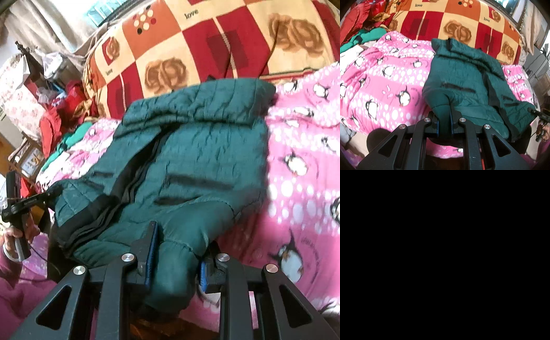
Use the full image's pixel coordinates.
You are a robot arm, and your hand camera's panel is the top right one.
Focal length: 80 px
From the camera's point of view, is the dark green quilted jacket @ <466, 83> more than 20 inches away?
No.
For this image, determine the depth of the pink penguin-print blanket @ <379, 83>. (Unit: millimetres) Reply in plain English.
Relative to the camera, the pink penguin-print blanket @ <379, 83> sits at a depth of 195 millimetres.
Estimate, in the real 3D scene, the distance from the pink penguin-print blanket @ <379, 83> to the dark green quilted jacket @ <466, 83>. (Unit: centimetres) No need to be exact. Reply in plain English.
The real-world distance between the pink penguin-print blanket @ <379, 83> and the dark green quilted jacket @ <466, 83> is approximately 28 centimetres.
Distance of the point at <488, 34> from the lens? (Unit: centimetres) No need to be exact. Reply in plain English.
The estimated depth of the point at <488, 34> from the camera is 47 centimetres.
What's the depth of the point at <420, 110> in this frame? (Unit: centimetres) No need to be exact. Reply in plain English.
The point at <420, 110> is at a depth of 19 centimetres.
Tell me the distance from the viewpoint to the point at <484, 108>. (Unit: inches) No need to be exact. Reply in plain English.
The estimated depth of the point at <484, 108> from the camera is 8 inches.
